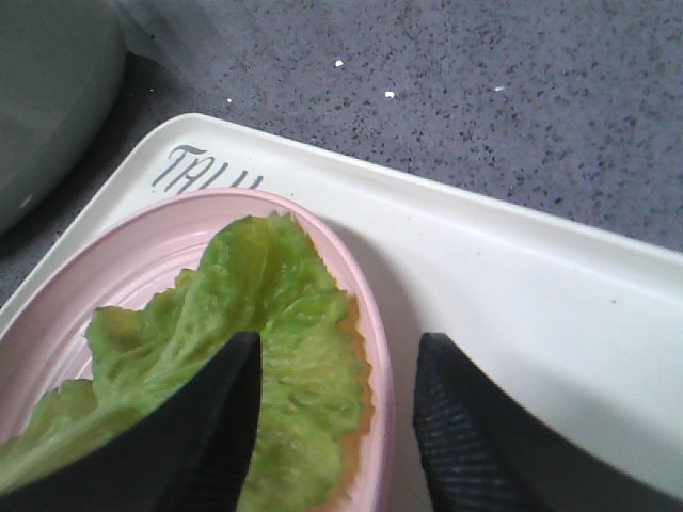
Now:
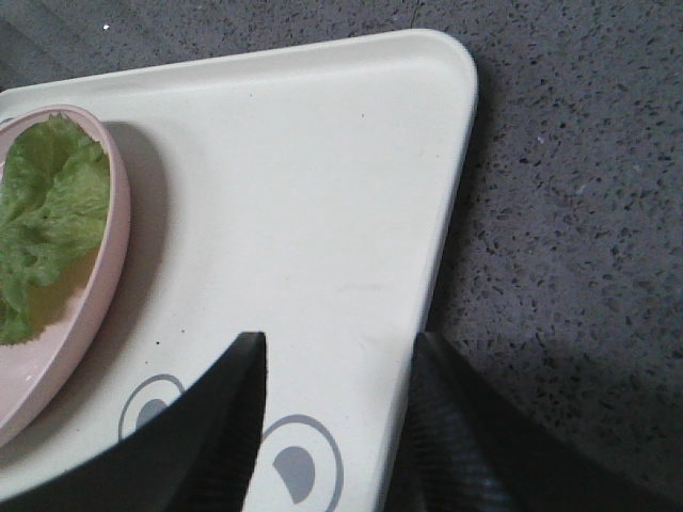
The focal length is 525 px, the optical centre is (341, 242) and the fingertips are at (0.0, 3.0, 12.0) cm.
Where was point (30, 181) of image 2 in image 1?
[226, 305]
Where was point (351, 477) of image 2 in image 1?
out of view
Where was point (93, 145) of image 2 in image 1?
[336, 295]
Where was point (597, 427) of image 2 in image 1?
out of view
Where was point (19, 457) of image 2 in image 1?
out of view
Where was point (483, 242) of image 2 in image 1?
out of view
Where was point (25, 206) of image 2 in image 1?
[212, 341]
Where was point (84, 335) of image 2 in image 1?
out of view
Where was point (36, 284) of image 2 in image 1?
out of view
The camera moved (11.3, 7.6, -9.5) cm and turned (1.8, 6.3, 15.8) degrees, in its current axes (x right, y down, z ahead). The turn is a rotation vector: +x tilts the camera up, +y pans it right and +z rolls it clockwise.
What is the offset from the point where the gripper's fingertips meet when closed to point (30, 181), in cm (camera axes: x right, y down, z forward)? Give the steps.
Match in image 1: (226, 305)
Lens distortion: small
Without the rotation = (226, 305) rotated by (-1.8, -6.3, -15.8) degrees = (189, 362)
Parallax in y = 362 - 181 = 181 px
Pixels from centre = 362 - 242 = 120 px
Depth = (focal length * move down - pixels from centre * move ahead) / parallax = (525 * 7.6 - 120 * (-9.5)) / 181 = (3990 - (-1140)) / 181 = 5130 / 181 = 28.3 cm
Right of the camera ≈ -16.6 cm
Down from the camera ≈ -3.3 cm
Offset = (right, down, depth) - fingertips = (-16.6, -3.3, 28.3) - (0.0, 3.0, 12.0) = (-16.6, -6.3, 16.3) cm
Between the fingers? no
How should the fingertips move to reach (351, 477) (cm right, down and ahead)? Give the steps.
Match in image 1: out of view, so can't triangulate
Estimated depth ≈ 14.2 cm
Right of the camera = (x - centre x) * depth / focal length = (351 - 341) * 14.2 / 525 = 0.3 cm
Down from the camera = (y - centre y) * depth / focal length = (477 - 242) * 14.2 / 525 = 6.4 cm
Offset = (right, down, depth) - fingertips = (0.3, 6.4, 14.2) - (0.0, 3.0, 12.0) = (0.3, 3.4, 2.2) cm
Between the fingers? no
